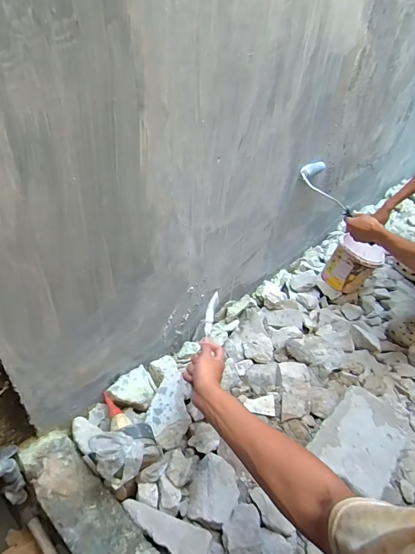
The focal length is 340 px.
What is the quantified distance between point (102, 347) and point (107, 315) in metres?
0.084

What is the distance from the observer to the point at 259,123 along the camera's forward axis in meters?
0.818

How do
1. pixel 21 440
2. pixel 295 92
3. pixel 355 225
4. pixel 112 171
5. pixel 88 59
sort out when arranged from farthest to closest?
1. pixel 355 225
2. pixel 295 92
3. pixel 21 440
4. pixel 112 171
5. pixel 88 59

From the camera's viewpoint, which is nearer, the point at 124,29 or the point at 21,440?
the point at 124,29

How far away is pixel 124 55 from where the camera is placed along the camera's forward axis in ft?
1.620

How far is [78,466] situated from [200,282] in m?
0.518

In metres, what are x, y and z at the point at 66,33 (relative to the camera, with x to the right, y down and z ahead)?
(-0.174, -0.299, 0.426)

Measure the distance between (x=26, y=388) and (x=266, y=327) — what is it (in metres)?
0.743

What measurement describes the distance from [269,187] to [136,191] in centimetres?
49.7

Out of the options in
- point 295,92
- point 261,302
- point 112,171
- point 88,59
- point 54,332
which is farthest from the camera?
point 261,302

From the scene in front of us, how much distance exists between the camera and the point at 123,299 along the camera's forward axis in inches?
28.65

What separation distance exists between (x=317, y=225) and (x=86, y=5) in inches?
48.63

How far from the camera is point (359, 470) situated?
72.0 cm

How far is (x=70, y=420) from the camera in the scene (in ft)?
2.532

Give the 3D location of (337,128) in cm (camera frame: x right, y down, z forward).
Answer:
(42.9, -49.1, 116.1)

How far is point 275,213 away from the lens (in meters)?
1.113

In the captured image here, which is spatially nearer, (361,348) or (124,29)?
(124,29)

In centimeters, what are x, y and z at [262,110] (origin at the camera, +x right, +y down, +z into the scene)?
(12.6, -38.3, 80.7)

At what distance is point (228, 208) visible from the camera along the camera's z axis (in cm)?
88.3

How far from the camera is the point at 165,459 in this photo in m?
0.738

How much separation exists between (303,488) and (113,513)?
39.6 cm

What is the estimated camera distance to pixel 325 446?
743 millimetres

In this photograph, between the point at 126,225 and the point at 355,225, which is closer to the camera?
the point at 126,225
